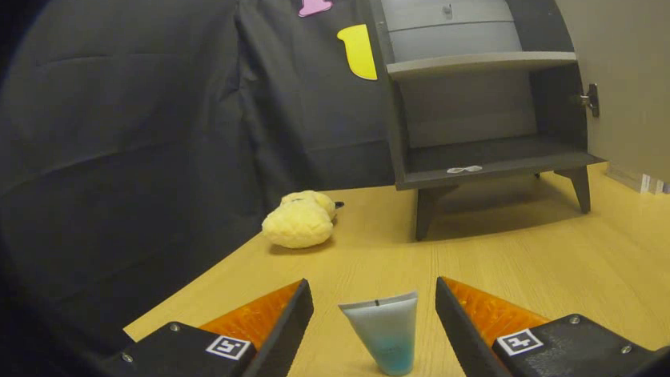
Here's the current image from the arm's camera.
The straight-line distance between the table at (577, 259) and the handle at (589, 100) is 11 in.
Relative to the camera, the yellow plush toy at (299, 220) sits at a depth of 18 in.
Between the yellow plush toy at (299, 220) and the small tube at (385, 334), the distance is 13 in.
